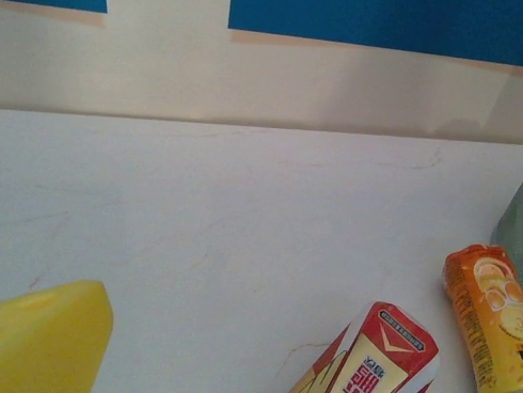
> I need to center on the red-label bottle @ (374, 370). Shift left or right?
Hmm, right.
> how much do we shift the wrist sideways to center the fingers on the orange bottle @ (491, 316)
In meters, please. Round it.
I'd say 0.14 meters right.
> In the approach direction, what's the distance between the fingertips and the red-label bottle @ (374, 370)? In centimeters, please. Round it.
The red-label bottle @ (374, 370): 11 centimeters.
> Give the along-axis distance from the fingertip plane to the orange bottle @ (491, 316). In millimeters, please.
Around 168 millimeters to go.
